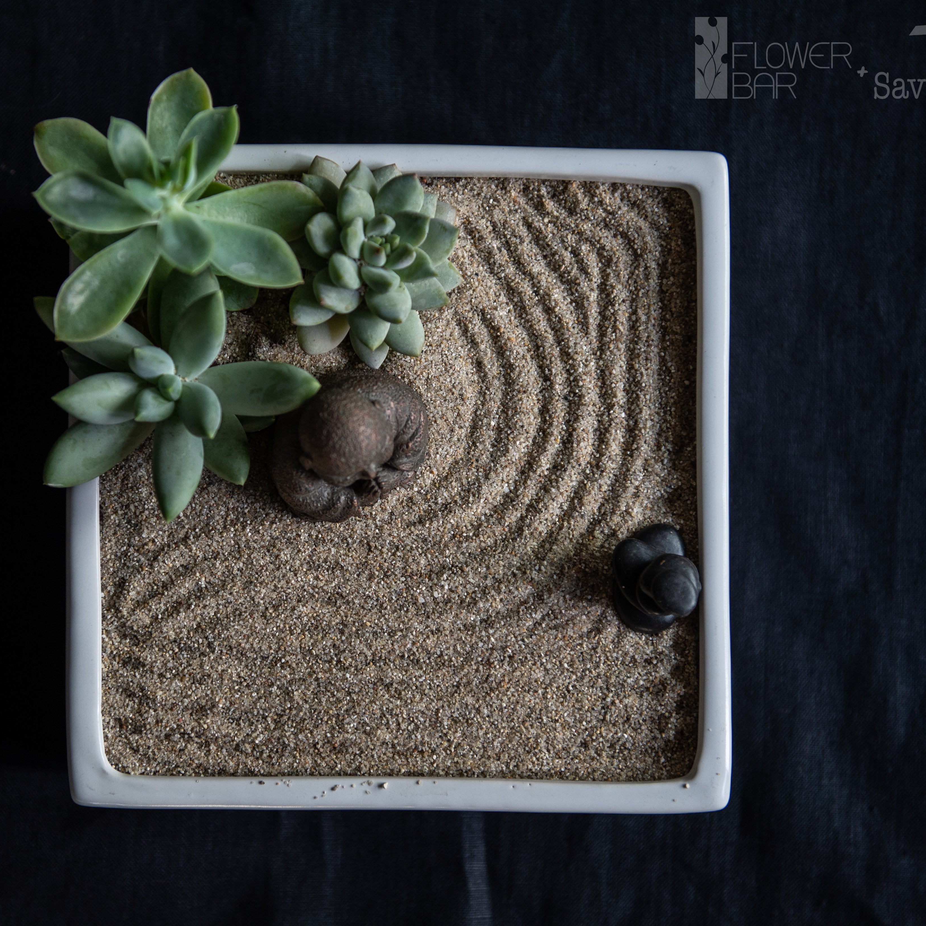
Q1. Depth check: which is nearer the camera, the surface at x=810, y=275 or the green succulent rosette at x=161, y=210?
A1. The green succulent rosette at x=161, y=210

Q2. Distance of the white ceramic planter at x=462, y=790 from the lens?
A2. Roughly 0.325 metres

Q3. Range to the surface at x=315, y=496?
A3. Roughly 0.314 metres

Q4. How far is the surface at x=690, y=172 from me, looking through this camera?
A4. Roughly 0.327 metres

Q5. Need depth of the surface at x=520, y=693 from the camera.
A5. Roughly 0.333 metres

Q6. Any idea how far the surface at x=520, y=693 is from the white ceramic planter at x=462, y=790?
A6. Roughly 0.035 metres

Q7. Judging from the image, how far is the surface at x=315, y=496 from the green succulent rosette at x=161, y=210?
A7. Roughly 0.092 metres

